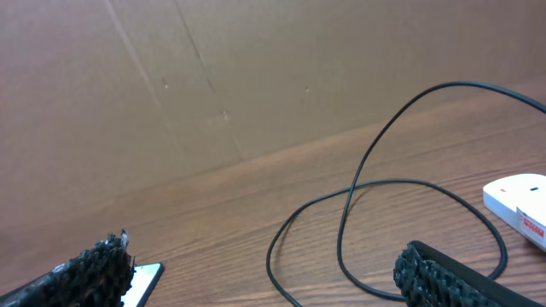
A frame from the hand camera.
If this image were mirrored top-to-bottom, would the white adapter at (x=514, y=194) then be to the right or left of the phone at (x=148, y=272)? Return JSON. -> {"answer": "right"}
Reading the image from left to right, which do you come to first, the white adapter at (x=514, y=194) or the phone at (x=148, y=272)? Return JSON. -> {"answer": "the phone"}
